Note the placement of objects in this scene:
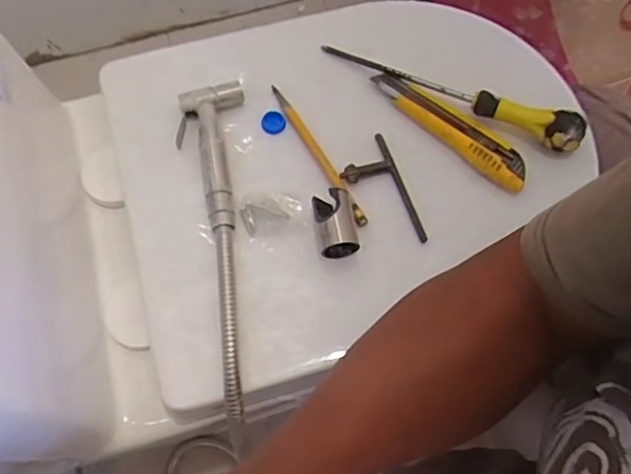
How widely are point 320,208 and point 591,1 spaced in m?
0.520

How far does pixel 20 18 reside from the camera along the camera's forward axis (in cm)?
103.5

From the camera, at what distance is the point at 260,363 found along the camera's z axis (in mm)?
448

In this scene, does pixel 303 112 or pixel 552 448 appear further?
pixel 303 112

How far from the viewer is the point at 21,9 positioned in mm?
1024

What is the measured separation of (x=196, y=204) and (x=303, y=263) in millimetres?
103

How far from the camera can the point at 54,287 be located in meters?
0.512

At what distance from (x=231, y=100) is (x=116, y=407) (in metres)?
0.278

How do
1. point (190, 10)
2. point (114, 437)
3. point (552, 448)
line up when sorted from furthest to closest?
point (190, 10)
point (114, 437)
point (552, 448)

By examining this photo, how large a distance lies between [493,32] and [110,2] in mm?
723

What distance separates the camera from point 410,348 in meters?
0.367

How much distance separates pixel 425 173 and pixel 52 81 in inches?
34.38

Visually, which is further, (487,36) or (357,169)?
(487,36)

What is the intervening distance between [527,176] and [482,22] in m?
0.175

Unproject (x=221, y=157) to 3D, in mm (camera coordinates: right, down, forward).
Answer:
(-79, -67, 494)

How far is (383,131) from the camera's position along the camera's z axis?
546 mm

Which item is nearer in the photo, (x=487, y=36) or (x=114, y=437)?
(x=114, y=437)

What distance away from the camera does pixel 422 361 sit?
14.30 inches

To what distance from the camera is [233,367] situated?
44.3 centimetres

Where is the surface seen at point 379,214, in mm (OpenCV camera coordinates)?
(54, -19, 495)

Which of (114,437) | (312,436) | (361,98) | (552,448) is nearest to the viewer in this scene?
(312,436)

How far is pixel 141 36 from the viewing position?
43.70 inches

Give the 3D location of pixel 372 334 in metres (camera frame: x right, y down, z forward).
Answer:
(0.038, 0.064, 0.383)
